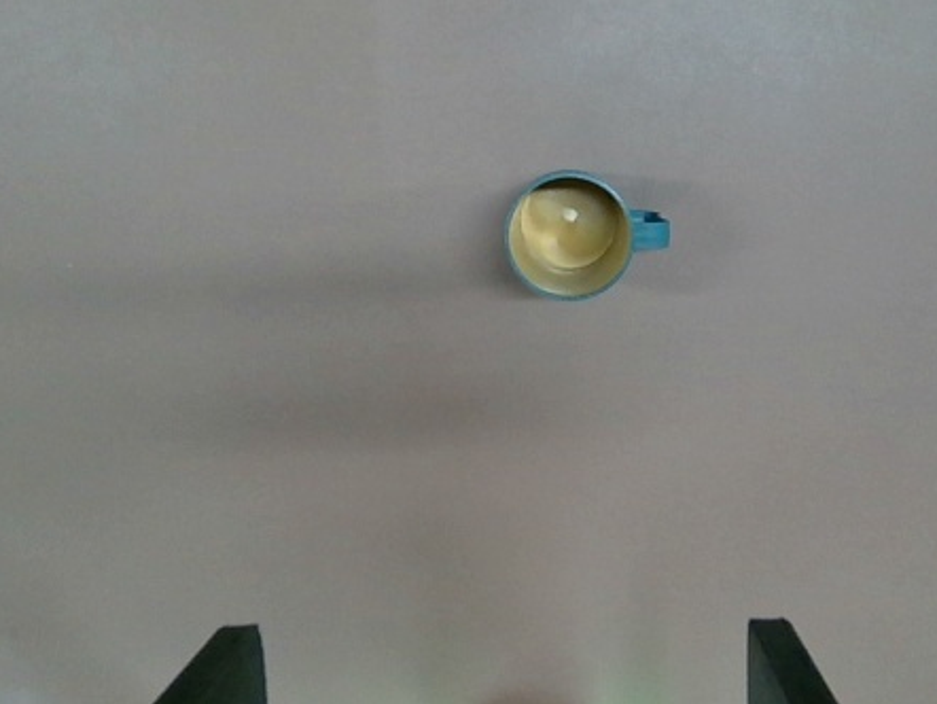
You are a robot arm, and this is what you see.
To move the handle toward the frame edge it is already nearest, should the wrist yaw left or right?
Left.
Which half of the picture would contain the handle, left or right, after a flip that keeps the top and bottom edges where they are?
Left.
